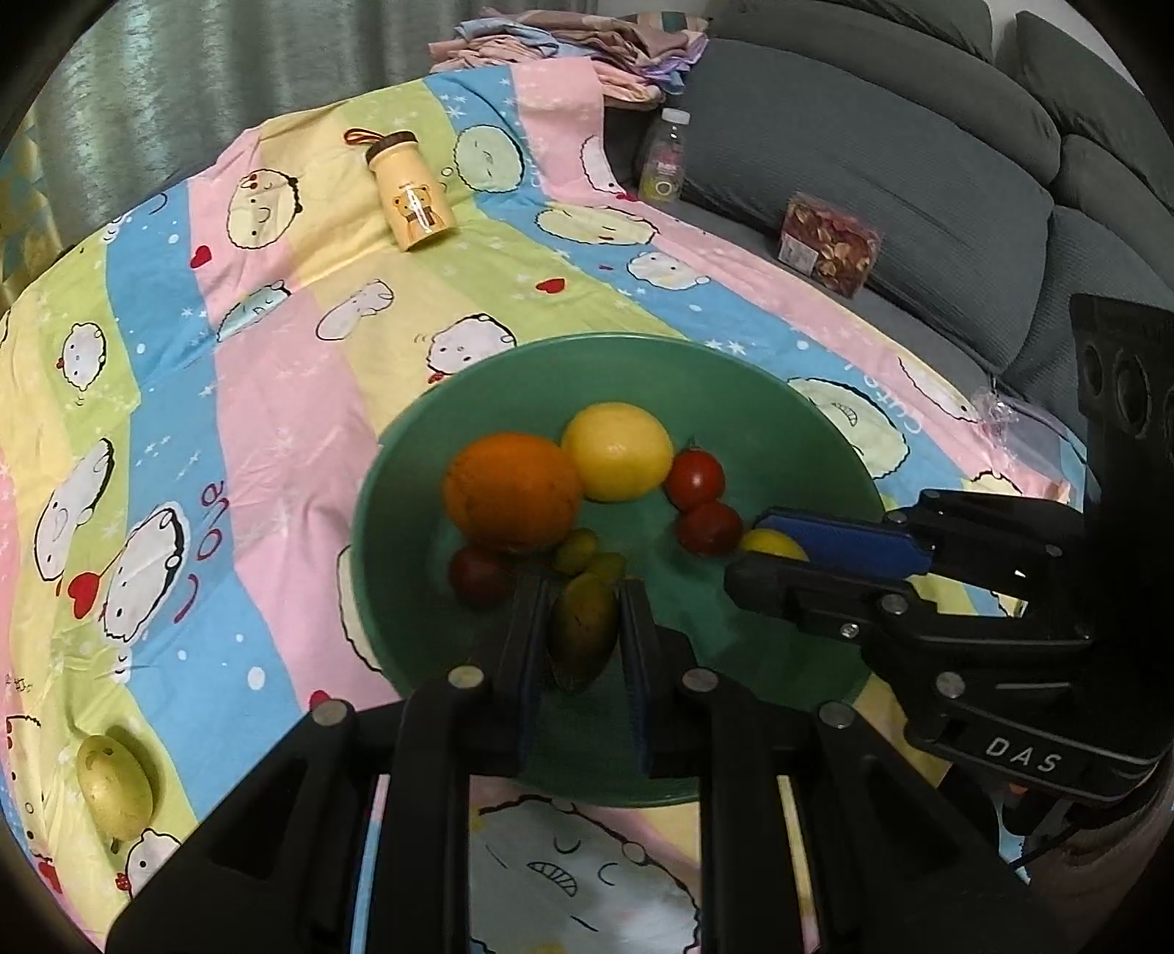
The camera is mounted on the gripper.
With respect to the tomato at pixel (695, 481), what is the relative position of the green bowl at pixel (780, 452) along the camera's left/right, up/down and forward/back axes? Right 4.1 cm / up 1.5 cm / back 1.8 cm.
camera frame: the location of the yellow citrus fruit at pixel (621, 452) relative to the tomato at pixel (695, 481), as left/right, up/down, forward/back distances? Left 3.9 cm / up 1.4 cm / back 1.2 cm.
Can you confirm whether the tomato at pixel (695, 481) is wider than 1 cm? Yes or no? Yes.
